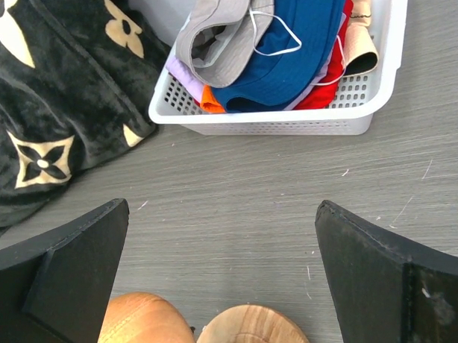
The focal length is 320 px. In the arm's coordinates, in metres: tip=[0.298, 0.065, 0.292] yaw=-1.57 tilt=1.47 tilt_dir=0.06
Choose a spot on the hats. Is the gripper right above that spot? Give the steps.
Hats: pixel (272, 37)
Where the gripper would land: (340, 305)
Gap right in the image: about -0.003 m
Gap up in the image: about 0.319 m
Image right, in the arm's axes = (cos(yaw), sin(yaw)) = (cos(-1.57), sin(-1.57)) = (0.001, -1.000)
Image up, in the arm's axes = (-sin(yaw), cos(yaw)) = (1.000, 0.001)
Move = gap right * image right + gap up * image up = -0.003 * (0.001, -1.000) + 0.319 * (1.000, 0.001) = (0.319, 0.003) m
Goal = tip + move = (0.298, 0.065) + (0.319, 0.003) = (0.617, 0.068) m
Distance to move = sqrt(0.319^2 + 0.003^2) = 0.319 m
Lined up (within 0.02 m)? 0.319 >= 0.02, so no
